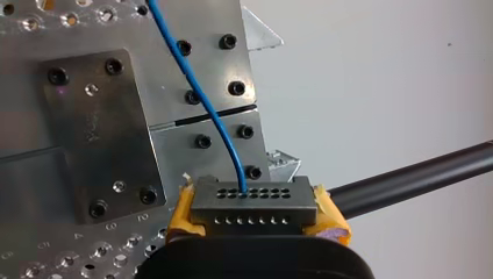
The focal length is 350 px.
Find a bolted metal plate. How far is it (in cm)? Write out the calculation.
Location: (100, 124)
Opposite edges: (82, 56), (122, 215)
Apparent size = sqrt((122 - 82)**2 + (215 - 56)**2) = 164 px
Real size ~ 9.8 cm
Depth = focal length * real size / apparent size = 350 * 9.8 / 164 = 20.9 cm
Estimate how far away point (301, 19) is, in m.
0.867
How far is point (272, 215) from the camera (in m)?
0.113
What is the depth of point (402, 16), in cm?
97.3
